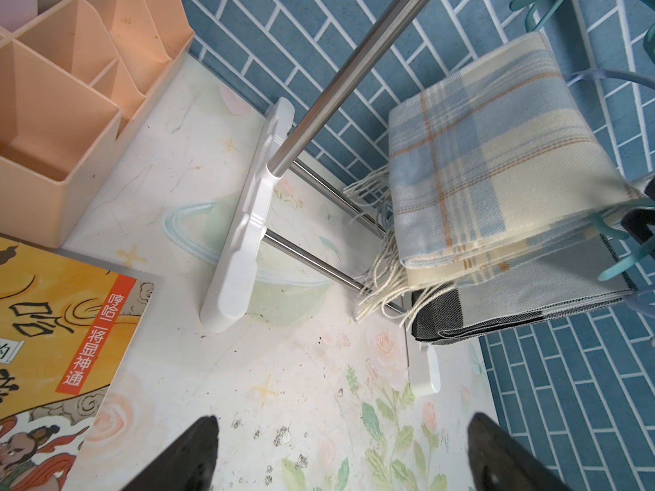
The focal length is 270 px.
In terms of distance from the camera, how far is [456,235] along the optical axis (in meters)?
0.301

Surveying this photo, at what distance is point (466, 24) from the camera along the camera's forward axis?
1.380 feet

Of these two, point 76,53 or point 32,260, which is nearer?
point 32,260

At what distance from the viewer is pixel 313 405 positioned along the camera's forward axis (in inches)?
12.91

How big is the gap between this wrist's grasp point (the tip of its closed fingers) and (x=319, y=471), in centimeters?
27.3

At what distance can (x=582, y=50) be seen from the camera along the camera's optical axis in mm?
427

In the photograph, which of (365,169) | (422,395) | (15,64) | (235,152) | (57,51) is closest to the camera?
(15,64)

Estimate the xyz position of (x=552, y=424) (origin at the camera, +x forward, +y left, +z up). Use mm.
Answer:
(594, -532, -394)

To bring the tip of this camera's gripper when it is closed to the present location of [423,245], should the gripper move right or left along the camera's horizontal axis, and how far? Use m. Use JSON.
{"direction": "right", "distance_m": 0.109}

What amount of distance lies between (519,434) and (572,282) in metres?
0.556

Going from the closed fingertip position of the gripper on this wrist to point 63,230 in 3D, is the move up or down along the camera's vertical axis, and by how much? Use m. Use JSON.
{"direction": "up", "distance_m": 0.067}

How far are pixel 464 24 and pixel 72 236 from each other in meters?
0.546

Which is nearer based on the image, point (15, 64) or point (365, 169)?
point (15, 64)

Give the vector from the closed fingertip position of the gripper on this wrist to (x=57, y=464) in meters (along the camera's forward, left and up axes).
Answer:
(0.085, 0.178, -0.075)

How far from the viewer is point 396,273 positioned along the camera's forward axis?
364mm

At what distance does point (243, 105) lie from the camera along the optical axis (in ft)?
1.562

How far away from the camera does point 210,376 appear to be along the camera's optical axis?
0.269 metres

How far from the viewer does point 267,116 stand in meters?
0.498

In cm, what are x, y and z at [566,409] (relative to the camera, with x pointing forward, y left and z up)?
(58.8, -55.7, -35.7)

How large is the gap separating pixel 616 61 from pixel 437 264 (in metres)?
0.451

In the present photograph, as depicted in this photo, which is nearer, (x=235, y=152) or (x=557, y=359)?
(x=235, y=152)

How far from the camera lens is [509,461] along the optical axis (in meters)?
0.063

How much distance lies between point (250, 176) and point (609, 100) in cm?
62.6

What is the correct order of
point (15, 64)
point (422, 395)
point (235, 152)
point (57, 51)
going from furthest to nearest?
point (422, 395), point (235, 152), point (57, 51), point (15, 64)

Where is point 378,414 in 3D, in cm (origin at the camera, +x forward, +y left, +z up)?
(39.2, -7.6, -23.7)

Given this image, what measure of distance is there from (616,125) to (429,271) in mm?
509

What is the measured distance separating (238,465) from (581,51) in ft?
2.280
